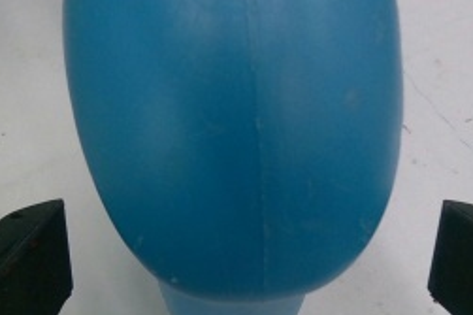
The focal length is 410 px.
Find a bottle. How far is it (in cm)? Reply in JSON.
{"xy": [236, 129], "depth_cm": 4.9}
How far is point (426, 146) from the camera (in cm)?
23.8
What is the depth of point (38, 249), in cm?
7.9
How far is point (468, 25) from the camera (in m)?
0.282
